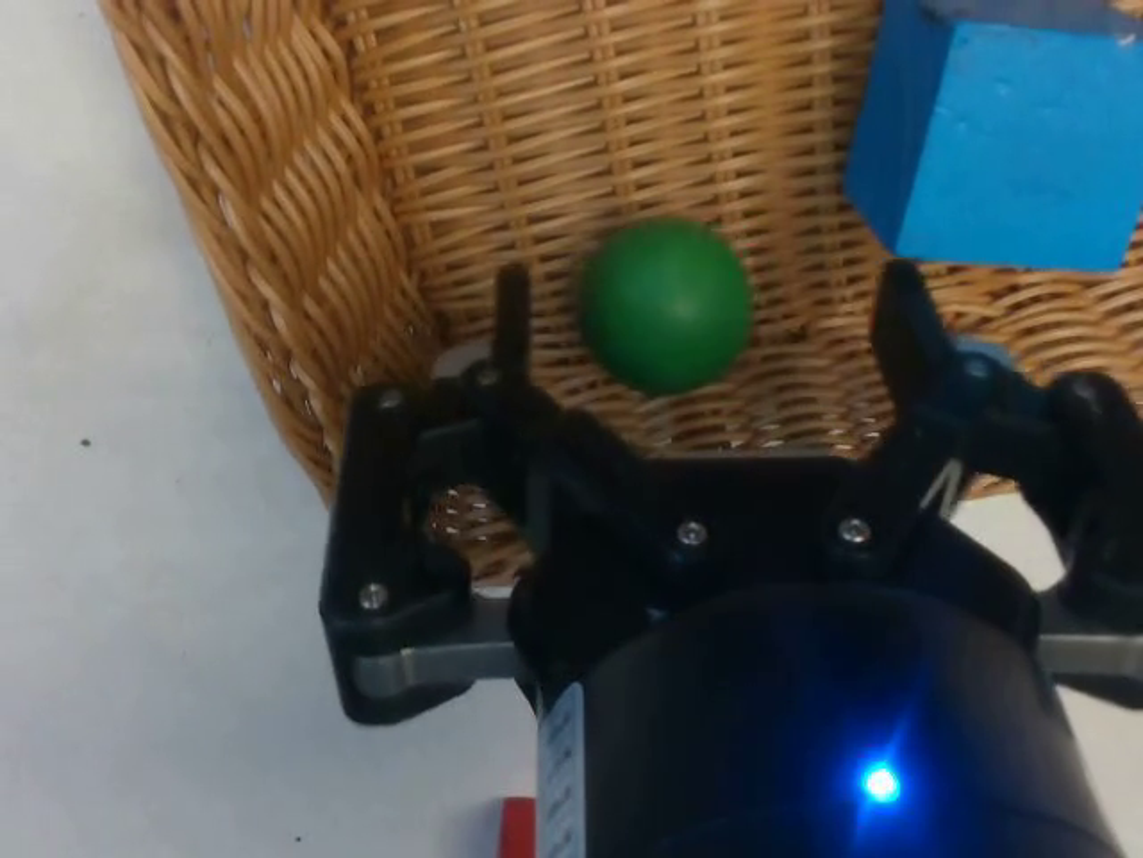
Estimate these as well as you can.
Would the green ball make it through a 5.4 centimeters-wide passage? -> Yes.
please estimate depth for the green ball
Use centimetres. -> 25.8 centimeters.
the brown woven basket or the blue block nearer to camera -> The blue block.
Tell me the distance between the blue block at pixel (997, 151) and the green ball at pixel (665, 299). Use centimetres. -> 7.8 centimeters.
